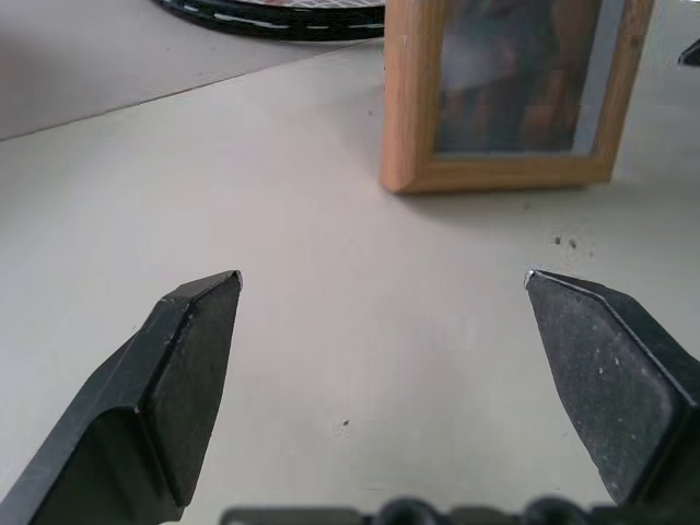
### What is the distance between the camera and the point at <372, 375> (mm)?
136 millimetres

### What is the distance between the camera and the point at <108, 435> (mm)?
58 millimetres

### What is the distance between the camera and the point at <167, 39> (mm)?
271 millimetres

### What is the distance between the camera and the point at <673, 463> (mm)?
61 millimetres

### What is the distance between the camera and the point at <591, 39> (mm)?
187 millimetres

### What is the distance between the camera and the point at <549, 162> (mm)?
204 millimetres

